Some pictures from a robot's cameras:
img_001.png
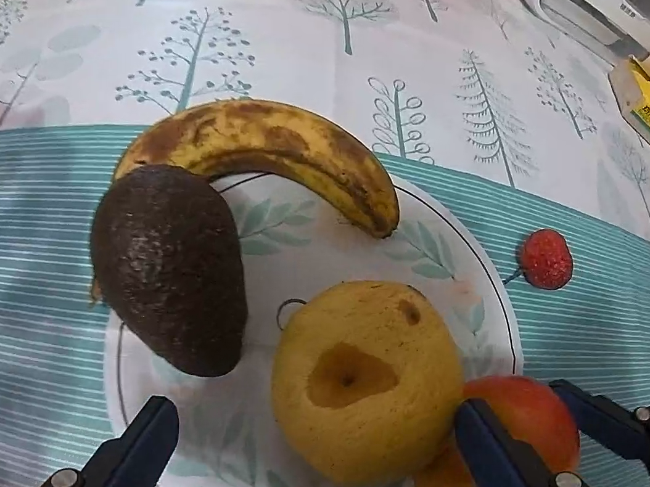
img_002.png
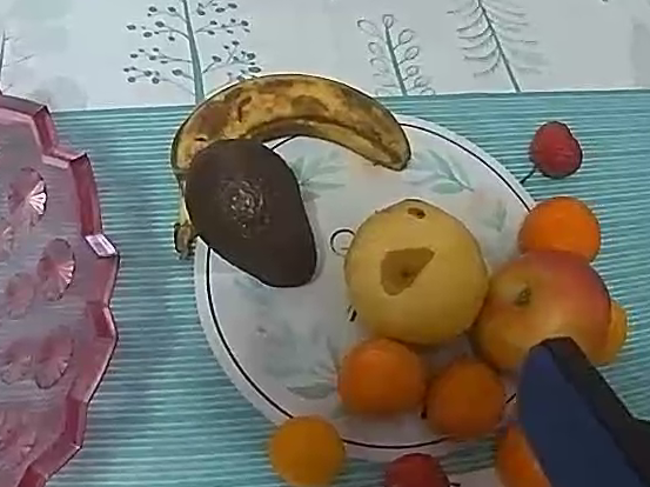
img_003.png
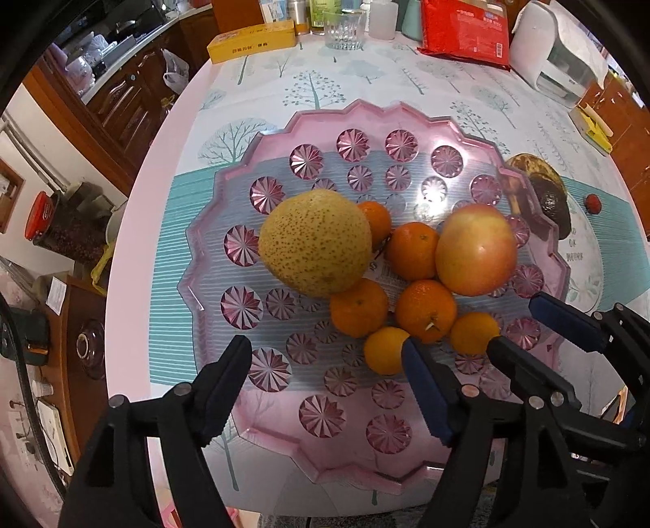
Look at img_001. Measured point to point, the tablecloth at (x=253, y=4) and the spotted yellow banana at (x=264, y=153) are 17.2cm apart.
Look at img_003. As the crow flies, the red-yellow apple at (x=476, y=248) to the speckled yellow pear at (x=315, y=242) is 9.6cm.
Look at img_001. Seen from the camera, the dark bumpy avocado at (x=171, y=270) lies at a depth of 11.5cm.
